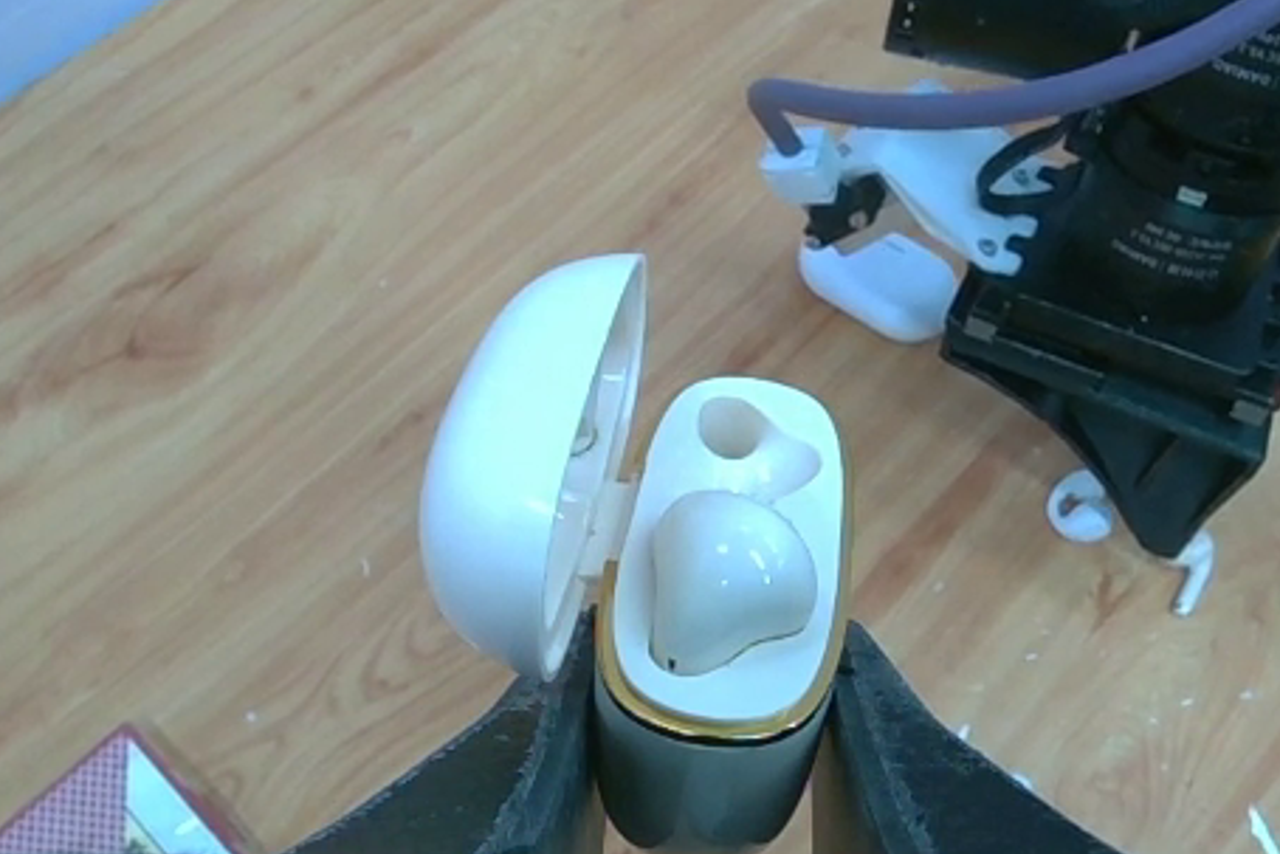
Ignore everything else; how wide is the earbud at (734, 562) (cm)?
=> 1.4cm, roughly.
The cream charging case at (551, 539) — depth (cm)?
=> That's 10.1cm.
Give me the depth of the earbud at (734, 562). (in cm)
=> Maybe 10.5cm.
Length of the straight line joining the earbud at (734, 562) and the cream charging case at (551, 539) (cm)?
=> approx 1.6cm
